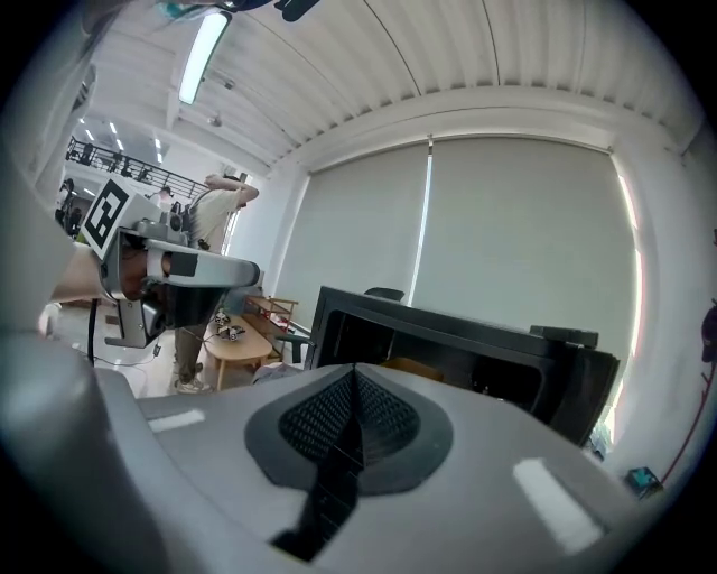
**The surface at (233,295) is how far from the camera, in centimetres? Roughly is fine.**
about 172 cm

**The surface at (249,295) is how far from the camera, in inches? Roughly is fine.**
about 73 in

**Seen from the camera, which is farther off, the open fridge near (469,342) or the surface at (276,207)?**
the surface at (276,207)

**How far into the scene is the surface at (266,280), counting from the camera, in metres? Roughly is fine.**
about 2.06 m

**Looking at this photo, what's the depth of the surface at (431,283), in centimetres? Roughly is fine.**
about 116 cm

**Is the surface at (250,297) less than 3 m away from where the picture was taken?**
yes

